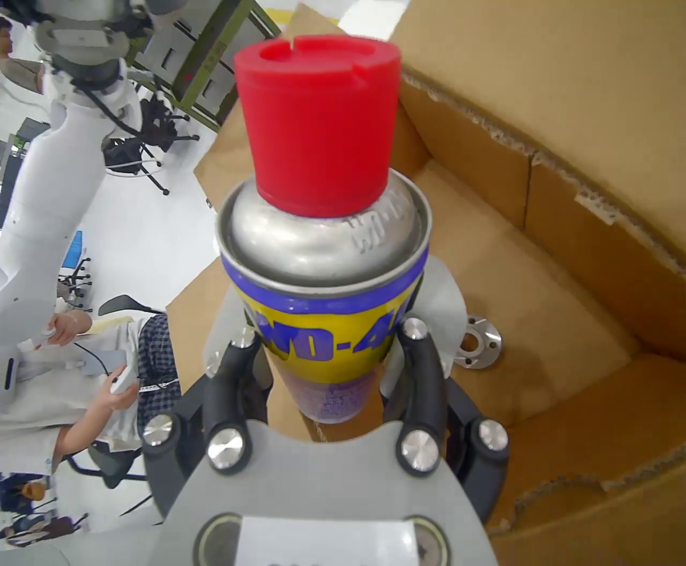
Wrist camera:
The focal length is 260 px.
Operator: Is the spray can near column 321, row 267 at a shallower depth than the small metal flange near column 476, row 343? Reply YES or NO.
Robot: YES
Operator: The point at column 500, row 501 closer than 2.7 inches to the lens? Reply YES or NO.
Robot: NO
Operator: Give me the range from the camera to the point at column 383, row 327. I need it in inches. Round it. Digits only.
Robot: 3
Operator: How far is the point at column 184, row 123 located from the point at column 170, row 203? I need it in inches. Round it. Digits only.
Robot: 28
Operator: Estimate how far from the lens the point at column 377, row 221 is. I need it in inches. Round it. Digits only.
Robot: 3
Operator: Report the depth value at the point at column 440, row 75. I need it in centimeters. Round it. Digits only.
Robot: 16
